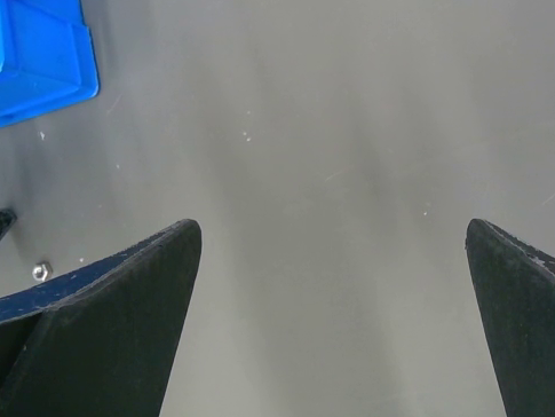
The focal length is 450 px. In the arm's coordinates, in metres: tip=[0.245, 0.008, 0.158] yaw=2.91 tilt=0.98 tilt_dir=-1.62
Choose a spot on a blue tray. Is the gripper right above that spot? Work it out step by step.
Blue tray: at (37, 69)
Where the gripper would land: (393, 217)
Gap right in the image ≈ -0.224 m
Gap up in the image ≈ 0.096 m
Image right, in the arm's axes = (cos(yaw), sin(yaw)) = (cos(2.91), sin(2.91)) = (-0.973, 0.230)
Image up, in the arm's axes = (-sin(yaw), cos(yaw)) = (-0.230, -0.973)
Move = gap right * image right + gap up * image up = -0.224 * (-0.973, 0.230) + 0.096 * (-0.230, -0.973) = (0.196, -0.145) m
New position = tip + move = (0.245, 0.008) + (0.196, -0.145) = (0.441, -0.137) m
Distance to move = sqrt(0.196^2 + (-0.145)^2) = 0.244 m
Lined up (within 0.02 m)? 0.244 >= 0.02, so no
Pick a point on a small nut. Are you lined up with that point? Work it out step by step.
Small nut: at (41, 272)
Where the gripper would land: (393, 217)
Gap right in the image ≈ -0.282 m
Gap up in the image ≈ -0.046 m
Image right, in the arm's axes = (cos(yaw), sin(yaw)) = (cos(2.91), sin(2.91)) = (-0.973, 0.230)
Image up, in the arm's axes = (-sin(yaw), cos(yaw)) = (-0.230, -0.973)
Move = gap right * image right + gap up * image up = -0.282 * (-0.973, 0.230) + (-0.046) * (-0.230, -0.973) = (0.285, -0.020) m
New position = tip + move = (0.245, 0.008) + (0.285, -0.020) = (0.530, -0.012) m
Distance to move = sqrt(0.285^2 + (-0.020)^2) = 0.286 m
Lined up (within 0.02 m)? 0.286 >= 0.02, so no
